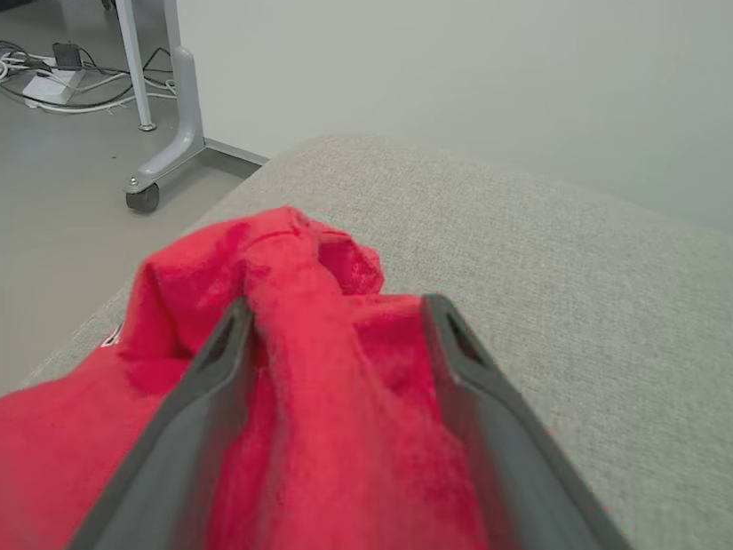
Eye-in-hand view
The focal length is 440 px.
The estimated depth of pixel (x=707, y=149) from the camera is 0.566 m.
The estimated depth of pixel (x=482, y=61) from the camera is 0.585 m.
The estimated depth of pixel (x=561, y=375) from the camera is 0.203 m.
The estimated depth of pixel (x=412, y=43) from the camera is 0.598 m.
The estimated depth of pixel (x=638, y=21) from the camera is 0.496 m.
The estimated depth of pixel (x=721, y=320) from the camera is 0.244 m.
